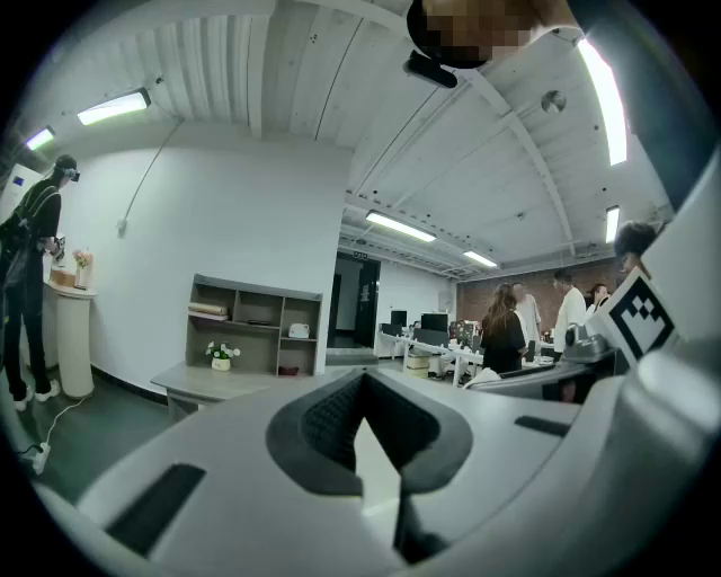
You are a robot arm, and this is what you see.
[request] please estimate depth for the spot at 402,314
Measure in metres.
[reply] around 3.414 metres
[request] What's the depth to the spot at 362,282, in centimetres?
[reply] around 454.6 centimetres
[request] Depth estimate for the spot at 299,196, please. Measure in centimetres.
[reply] around 119.9 centimetres
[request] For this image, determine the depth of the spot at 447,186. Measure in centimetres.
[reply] around 179.2 centimetres
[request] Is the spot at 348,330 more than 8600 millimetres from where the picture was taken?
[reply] no
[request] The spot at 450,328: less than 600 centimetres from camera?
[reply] yes
